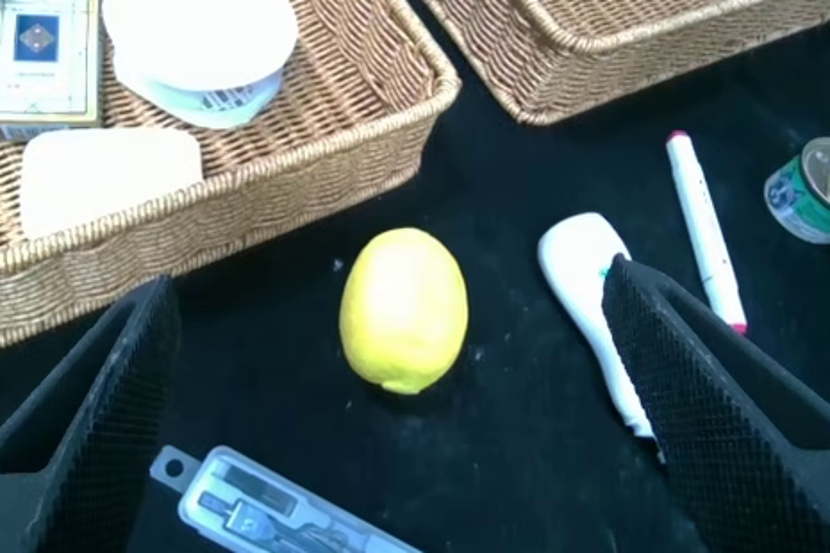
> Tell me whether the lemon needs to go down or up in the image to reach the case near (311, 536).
Down.
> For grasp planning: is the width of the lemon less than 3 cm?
No.
